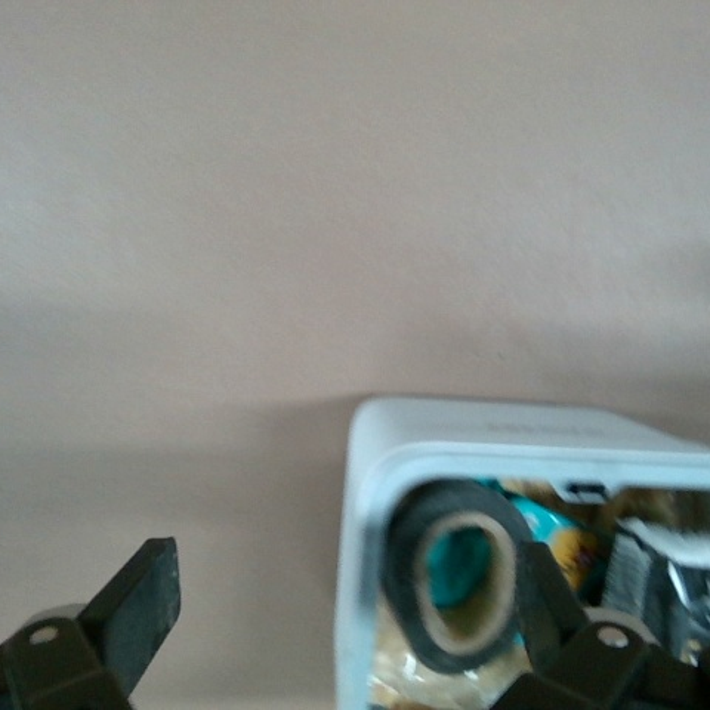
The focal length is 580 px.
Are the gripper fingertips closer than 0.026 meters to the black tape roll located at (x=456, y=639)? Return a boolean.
false
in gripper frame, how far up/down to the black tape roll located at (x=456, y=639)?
down: 0.031 meters
